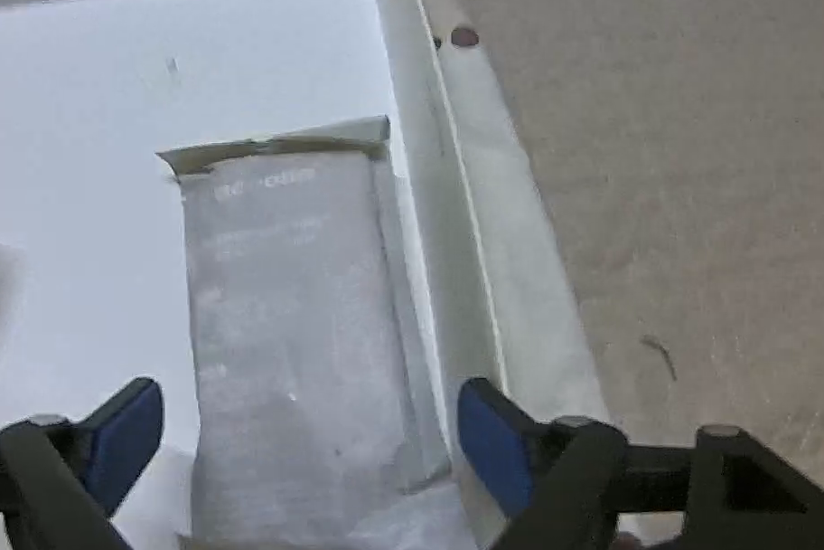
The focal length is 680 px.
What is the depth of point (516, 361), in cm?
19.0
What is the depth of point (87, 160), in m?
0.250
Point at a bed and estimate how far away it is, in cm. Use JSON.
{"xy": [754, 49], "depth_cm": 30.9}
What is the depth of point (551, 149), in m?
0.271
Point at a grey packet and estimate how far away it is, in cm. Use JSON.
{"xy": [294, 320], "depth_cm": 19.0}
